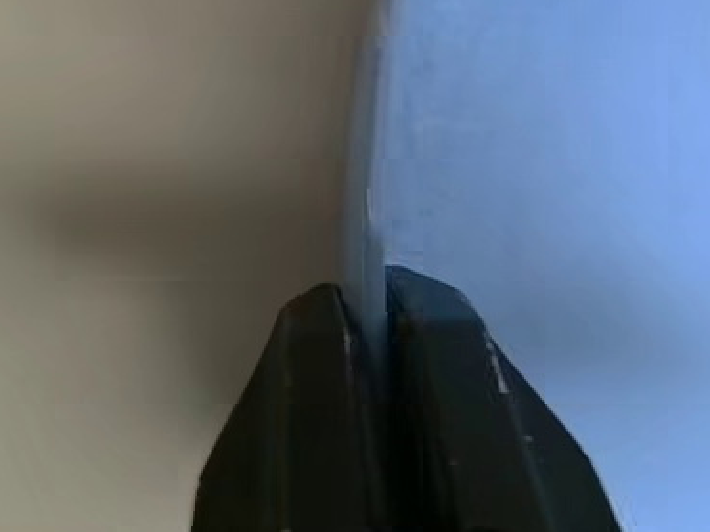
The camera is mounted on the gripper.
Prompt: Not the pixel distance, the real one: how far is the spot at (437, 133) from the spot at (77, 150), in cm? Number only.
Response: 5.5

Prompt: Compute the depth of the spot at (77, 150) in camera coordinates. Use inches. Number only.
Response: 4.5

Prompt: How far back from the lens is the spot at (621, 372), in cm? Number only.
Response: 12.5

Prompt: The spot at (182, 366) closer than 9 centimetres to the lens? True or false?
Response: False

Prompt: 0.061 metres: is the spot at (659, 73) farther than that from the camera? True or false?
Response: True

